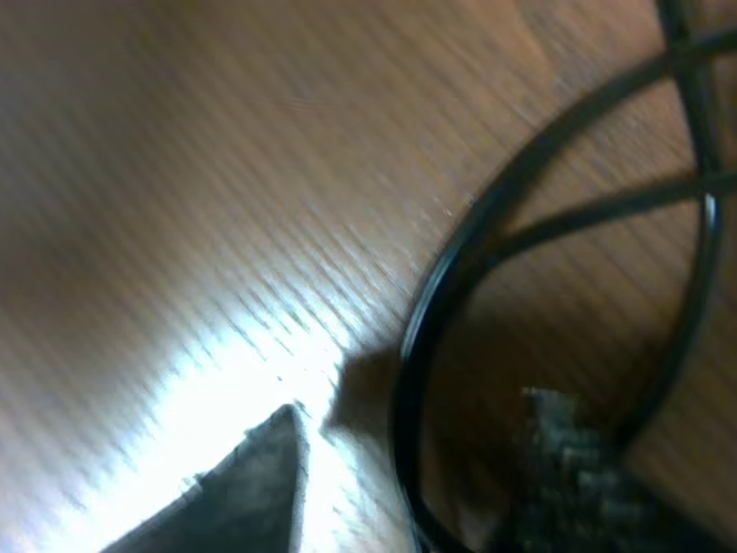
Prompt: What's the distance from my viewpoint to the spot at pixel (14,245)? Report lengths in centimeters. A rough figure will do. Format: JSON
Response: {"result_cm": 13}

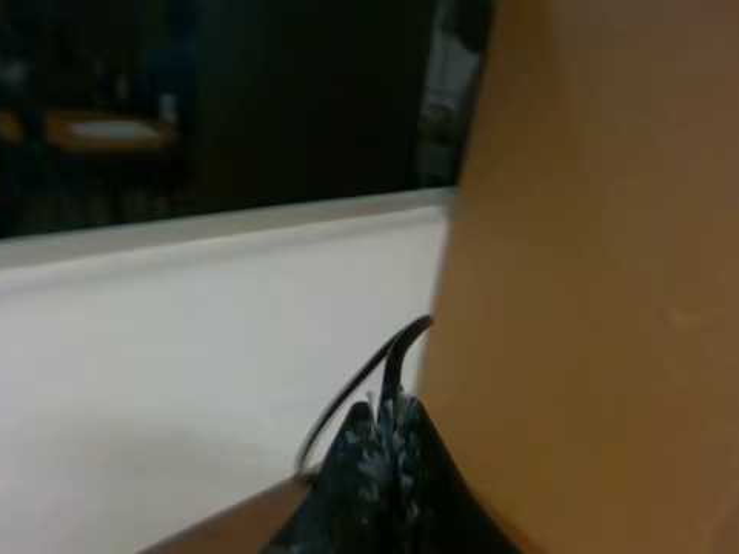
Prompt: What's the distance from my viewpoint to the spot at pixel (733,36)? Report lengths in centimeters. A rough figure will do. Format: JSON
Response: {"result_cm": 39}

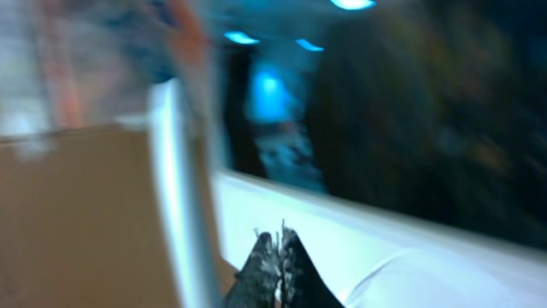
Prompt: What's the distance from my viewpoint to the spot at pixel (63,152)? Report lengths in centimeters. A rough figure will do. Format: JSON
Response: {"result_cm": 74}

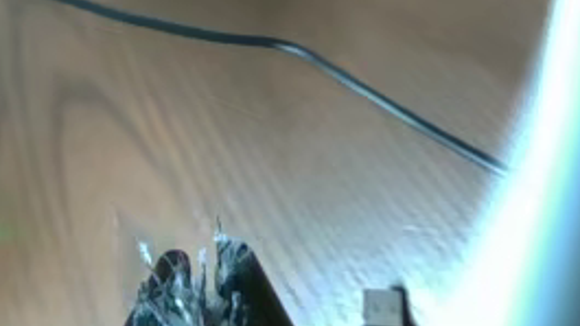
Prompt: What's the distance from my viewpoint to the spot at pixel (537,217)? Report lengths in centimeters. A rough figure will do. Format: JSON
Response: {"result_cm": 24}

